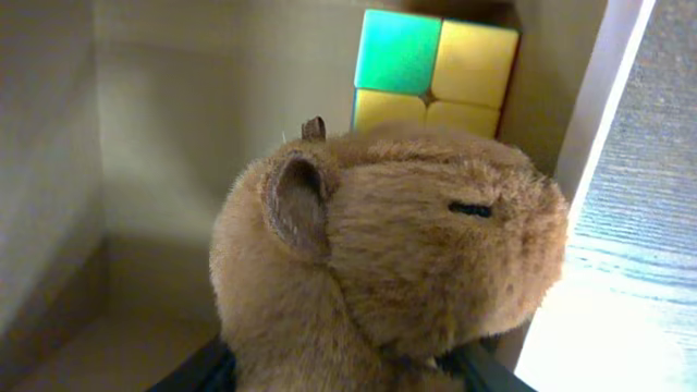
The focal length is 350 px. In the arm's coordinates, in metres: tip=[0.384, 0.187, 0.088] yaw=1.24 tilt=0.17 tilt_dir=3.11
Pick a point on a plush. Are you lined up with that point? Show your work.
Plush: at (403, 250)
Where the gripper would land: (355, 213)
Offset right in the image ≈ 0.013 m
Offset up in the image ≈ 0.031 m (as if seen from straight overhead; perspective puts the point's pixel below the landing spot)
Image right, in the arm's axes = (cos(yaw), sin(yaw)) = (cos(1.24), sin(1.24)) = (0.325, 0.946)
Image up, in the arm's axes = (-sin(yaw), cos(yaw)) = (-0.946, 0.325)
Move = offset right × image right + offset up × image up = 0.013 × (0.325, 0.946) + 0.031 × (-0.946, 0.325) = (-0.025, 0.022) m
Goal = tip + move = (0.384, 0.187) + (-0.025, 0.022) = (0.359, 0.209) m
Distance to move = √((-0.025)² + 0.022²) = 0.033 m
Lined up (within 0.02 m)? 0.033 ≥ 0.02, so no
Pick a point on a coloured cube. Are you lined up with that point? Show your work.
Coloured cube: at (437, 71)
Where the gripper would land: (355, 213)
Offset right in the image ≈ 0.028 m
Offset up in the image ≈ 0.068 m
Image right, in the arm's axes = (cos(yaw), sin(yaw)) = (cos(1.24), sin(1.24)) = (0.325, 0.946)
Image up, in the arm's axes = (-sin(yaw), cos(yaw)) = (-0.946, 0.325)
Move = offset right × image right + offset up × image up = 0.028 × (0.325, 0.946) + 0.068 × (-0.946, 0.325) = (-0.055, 0.049) m
Goal = tip + move = (0.384, 0.187) + (-0.055, 0.049) = (0.329, 0.236) m
Distance to move = √((-0.055)² + 0.049²) = 0.074 m
Lined up (within 0.02 m)? 0.074 ≥ 0.02, so no
